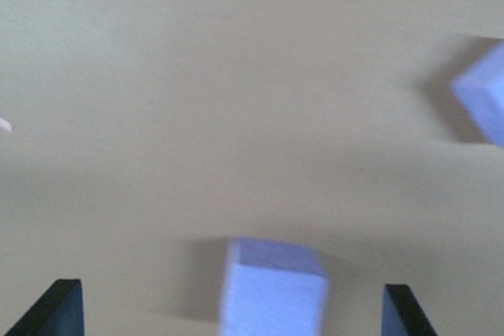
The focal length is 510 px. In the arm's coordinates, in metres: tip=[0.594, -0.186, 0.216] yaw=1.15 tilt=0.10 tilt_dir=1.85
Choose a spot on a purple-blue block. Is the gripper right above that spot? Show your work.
Purple-blue block: at (277, 282)
Going straight down, the gripper lands at: (230, 192)
Offset right in the image ≈ 0.030 m
Offset up in the image ≈ -0.049 m
Image right, in the arm's axes = (cos(yaw), sin(yaw)) = (cos(1.15), sin(1.15)) = (0.408, 0.913)
Image up, in the arm's axes = (-sin(yaw), cos(yaw)) = (-0.913, 0.408)
Move = offset right · image right + offset up · image up = 0.030 · (0.408, 0.913) + (-0.049) · (-0.913, 0.408) = (0.057, 0.007) m
Goal = tip + move = (0.594, -0.186) + (0.057, 0.007) = (0.651, -0.179) m
Length of the move = √(0.057² + 0.007²) = 0.057 m
Lined up (within 0.02 m)? 0.057 ≥ 0.02, so no
